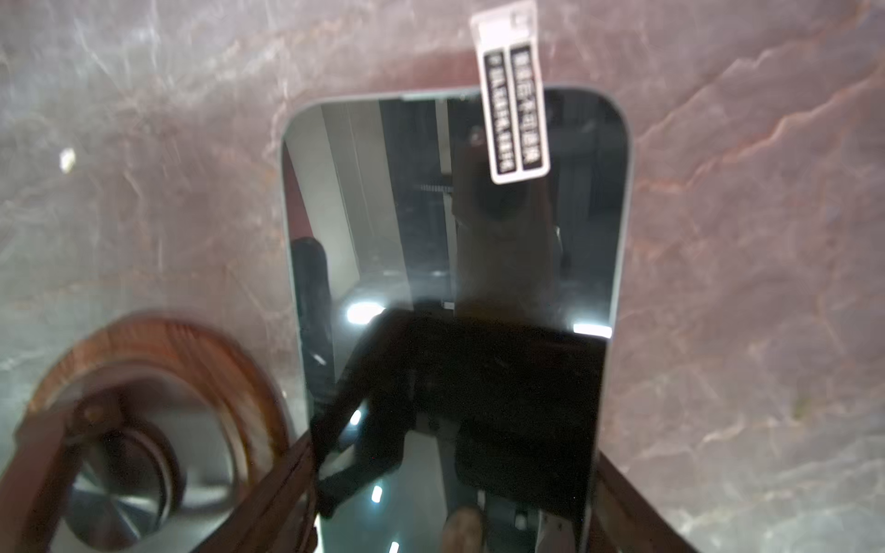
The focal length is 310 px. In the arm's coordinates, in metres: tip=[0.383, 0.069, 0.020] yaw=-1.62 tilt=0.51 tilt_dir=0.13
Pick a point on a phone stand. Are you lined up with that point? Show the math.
Phone stand: at (143, 431)
Where the gripper would land: (436, 431)
Gap right in the image ≈ -0.096 m
Gap up in the image ≈ 0.000 m
Image right, in the arm's axes = (cos(yaw), sin(yaw)) = (cos(-1.62), sin(-1.62)) = (-0.049, -0.999)
Image up, in the arm's axes = (-sin(yaw), cos(yaw)) = (0.999, -0.049)
Move = gap right × image right + gap up × image up = -0.096 × (-0.049, -0.999) + 0.000 × (0.999, -0.049) = (0.005, 0.096) m
Goal = tip + move = (0.383, 0.069) + (0.005, 0.096) = (0.388, 0.165) m
Distance to move = √(0.005² + 0.096²) = 0.096 m
Lined up (within 0.02 m)? 0.096 ≥ 0.02, so no
